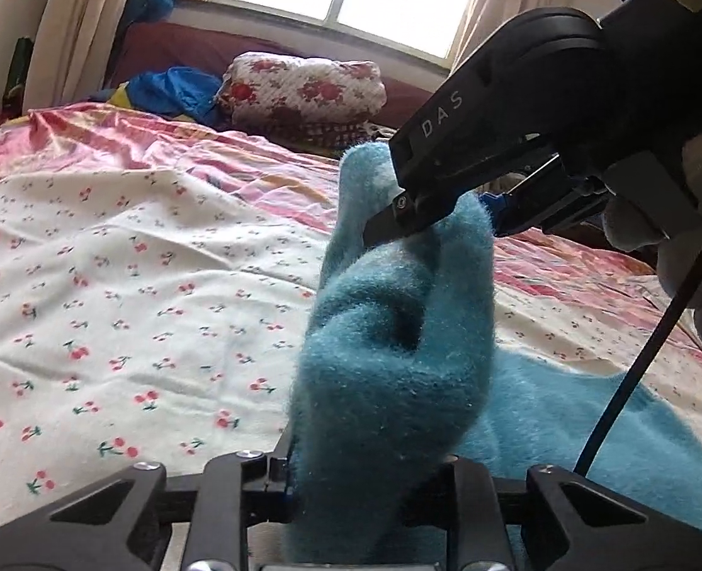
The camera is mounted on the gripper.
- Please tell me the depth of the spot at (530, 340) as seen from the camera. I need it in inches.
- It's roughly 21.2 in from the lens.
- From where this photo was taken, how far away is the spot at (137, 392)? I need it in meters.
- Roughly 0.237 m from the viewpoint.
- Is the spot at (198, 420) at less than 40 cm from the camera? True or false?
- True.
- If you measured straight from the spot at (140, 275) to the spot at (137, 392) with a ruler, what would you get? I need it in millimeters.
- About 156 mm.
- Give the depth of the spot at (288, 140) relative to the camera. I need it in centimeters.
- Roughly 167.6 cm.
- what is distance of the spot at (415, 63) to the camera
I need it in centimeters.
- Estimated at 224.5 cm.
